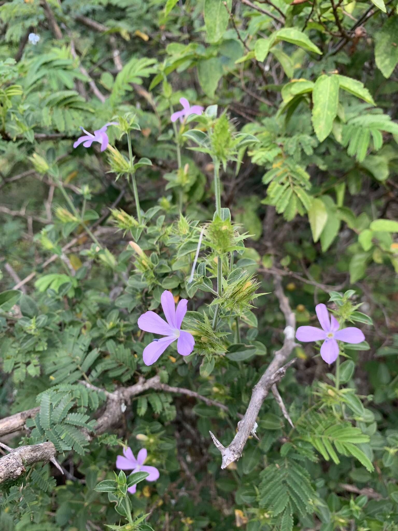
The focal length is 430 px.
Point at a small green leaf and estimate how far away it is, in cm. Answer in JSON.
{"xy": [325, 105], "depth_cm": 31.2}
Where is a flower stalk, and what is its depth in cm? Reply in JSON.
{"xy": [134, 180], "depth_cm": 30.8}
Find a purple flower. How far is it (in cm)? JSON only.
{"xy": [166, 329], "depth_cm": 24.5}
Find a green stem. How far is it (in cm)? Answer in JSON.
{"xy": [219, 214], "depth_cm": 23.0}
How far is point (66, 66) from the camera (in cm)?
41.1
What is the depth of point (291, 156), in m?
0.379
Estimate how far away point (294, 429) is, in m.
0.327
